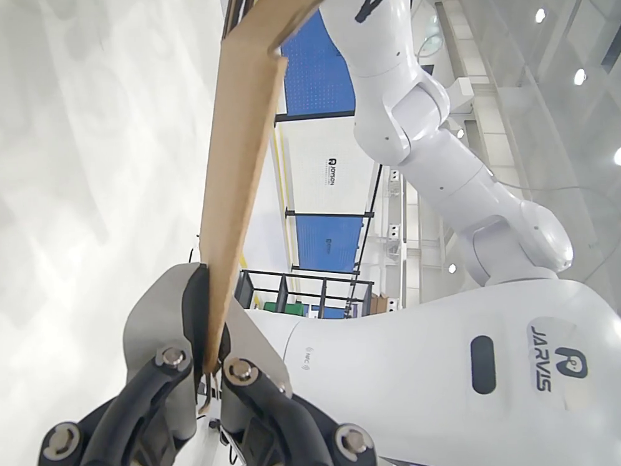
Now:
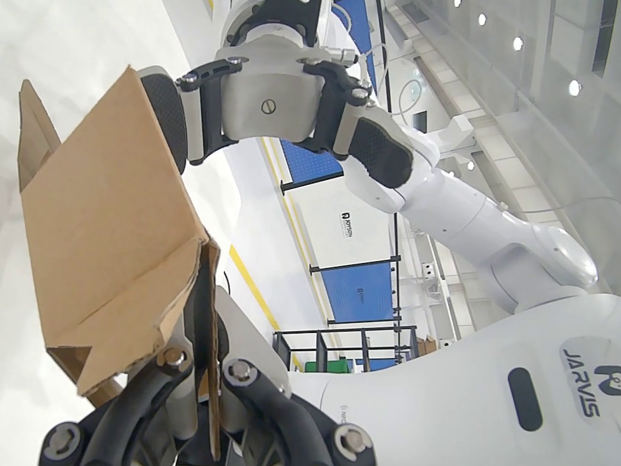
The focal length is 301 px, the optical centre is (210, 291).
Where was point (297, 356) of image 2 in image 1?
[258, 296]
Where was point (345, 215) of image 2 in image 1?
[332, 161]
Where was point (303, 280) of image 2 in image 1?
[277, 222]
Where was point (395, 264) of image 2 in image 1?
[367, 220]
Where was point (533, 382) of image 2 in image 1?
[495, 351]
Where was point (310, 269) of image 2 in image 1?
[286, 212]
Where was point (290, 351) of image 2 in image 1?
[253, 291]
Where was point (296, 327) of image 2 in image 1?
[262, 267]
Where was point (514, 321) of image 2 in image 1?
[485, 292]
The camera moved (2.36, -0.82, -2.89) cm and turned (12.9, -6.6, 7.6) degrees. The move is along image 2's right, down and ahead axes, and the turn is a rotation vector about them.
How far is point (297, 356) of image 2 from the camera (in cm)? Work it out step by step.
In image 1: (258, 296)
Lens distortion: small
Without the rotation = (258, 296) rotated by (-12.9, 6.6, -7.6) degrees = (301, 357)
Shift in x = 301 - 297 = 4 px, too small to triangulate
Depth ≈ 301.3 cm
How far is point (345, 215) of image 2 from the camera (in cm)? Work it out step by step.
In image 1: (332, 161)
Lens distortion: small
Without the rotation = (332, 161) rotated by (-12.9, 6.6, -7.6) degrees = (350, 215)
Shift in x = 350 - 345 = 5 px, too small to triangulate
Depth ≈ 342.7 cm
